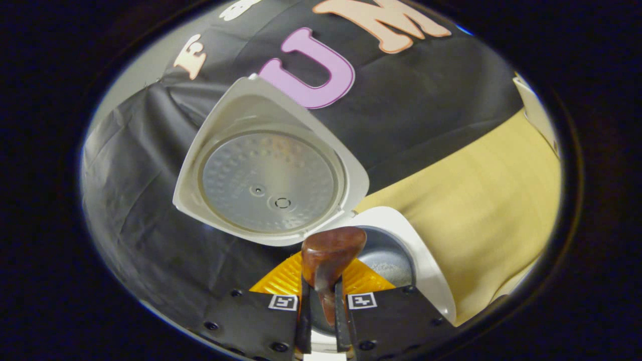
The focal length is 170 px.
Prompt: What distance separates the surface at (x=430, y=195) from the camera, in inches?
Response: 13.4 inches

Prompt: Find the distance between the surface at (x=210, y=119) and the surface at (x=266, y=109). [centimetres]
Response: 5.6 centimetres

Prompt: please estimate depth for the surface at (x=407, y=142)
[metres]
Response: 0.499 metres

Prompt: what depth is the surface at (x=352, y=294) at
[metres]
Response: 0.073 metres

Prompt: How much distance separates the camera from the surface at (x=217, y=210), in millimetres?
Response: 186 millimetres

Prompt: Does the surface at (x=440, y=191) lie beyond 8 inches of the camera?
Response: yes

